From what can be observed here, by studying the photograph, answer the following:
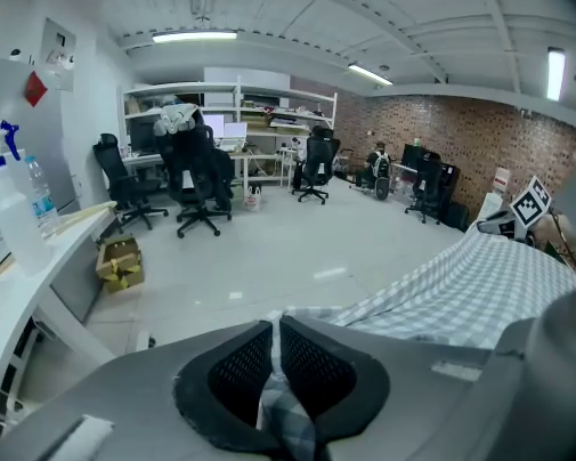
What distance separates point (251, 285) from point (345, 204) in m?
2.221

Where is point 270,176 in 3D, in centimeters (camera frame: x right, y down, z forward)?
(-32.8, -108.1, 329.7)

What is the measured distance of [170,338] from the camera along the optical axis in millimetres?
724

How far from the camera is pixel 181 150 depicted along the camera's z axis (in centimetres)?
118.7

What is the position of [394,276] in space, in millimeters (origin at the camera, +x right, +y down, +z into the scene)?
(949, 407, 1397)

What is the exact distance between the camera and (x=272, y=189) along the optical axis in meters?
3.137

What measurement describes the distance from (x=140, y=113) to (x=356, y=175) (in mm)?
4333

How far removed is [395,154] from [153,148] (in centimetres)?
502.1

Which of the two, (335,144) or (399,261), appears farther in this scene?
(335,144)

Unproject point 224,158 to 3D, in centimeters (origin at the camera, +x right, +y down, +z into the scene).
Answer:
(-56.8, -66.2, 141.0)

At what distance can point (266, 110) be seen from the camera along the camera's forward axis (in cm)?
258.0

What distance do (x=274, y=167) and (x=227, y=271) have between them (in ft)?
8.387

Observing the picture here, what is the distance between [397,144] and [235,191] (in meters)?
3.944

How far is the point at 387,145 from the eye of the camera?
12.633ft

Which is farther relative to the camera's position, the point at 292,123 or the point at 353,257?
the point at 292,123

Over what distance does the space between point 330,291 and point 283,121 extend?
3162mm

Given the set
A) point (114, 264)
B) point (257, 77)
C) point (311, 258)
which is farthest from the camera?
point (257, 77)

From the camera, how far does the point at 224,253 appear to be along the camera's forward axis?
1.426 meters

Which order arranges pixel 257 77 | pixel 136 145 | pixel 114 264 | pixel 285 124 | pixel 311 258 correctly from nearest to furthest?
pixel 114 264 < pixel 311 258 < pixel 136 145 < pixel 285 124 < pixel 257 77

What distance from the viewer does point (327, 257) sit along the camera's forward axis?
1562 mm

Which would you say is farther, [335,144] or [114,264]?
[335,144]

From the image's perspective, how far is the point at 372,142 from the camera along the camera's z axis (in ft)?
13.884

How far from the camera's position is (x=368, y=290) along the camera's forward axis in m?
1.243
